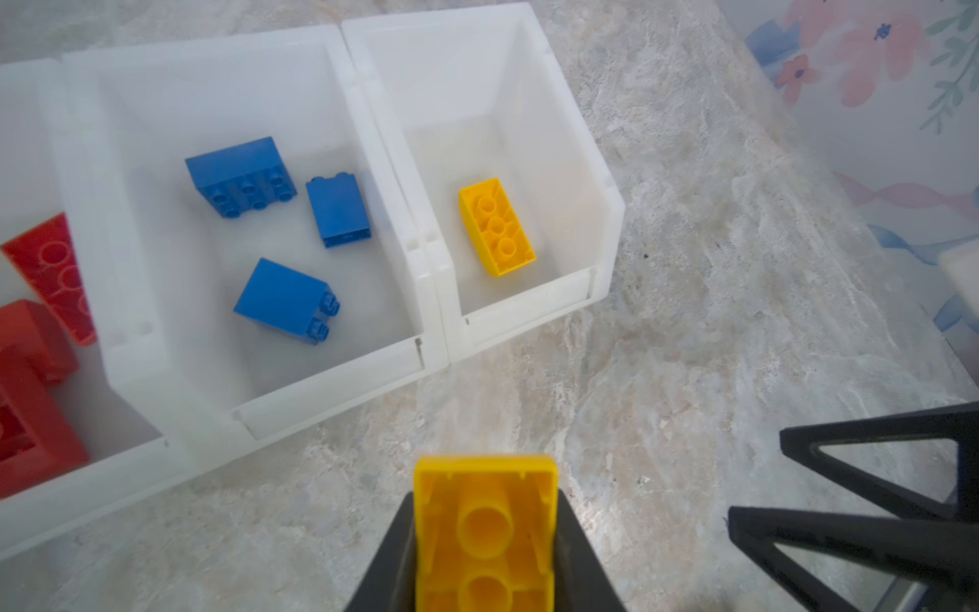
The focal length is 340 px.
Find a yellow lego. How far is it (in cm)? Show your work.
Location: (484, 500)
Opposite edges: (416, 533), (554, 533)
Span in pixels = 554 - 416 = 138 px
Physical span: about 3.0 cm
Distance from the camera = focal length * physical span / span in pixels = 340 * 3.0 / 138 = 7.4 cm
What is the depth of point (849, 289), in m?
0.339
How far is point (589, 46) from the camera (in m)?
0.334
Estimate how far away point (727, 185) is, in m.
0.334
